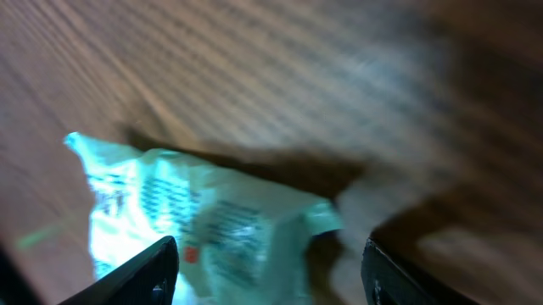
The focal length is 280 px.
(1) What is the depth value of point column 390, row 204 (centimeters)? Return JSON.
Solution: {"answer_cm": 8.9}
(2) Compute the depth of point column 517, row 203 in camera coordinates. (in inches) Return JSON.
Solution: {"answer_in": 2.8}
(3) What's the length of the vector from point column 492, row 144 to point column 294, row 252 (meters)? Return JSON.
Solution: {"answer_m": 0.068}
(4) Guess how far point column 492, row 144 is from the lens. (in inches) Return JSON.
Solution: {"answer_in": 2.8}
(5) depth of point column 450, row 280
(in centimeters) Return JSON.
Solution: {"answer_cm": 8.7}
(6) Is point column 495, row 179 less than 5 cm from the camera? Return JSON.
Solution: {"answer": false}
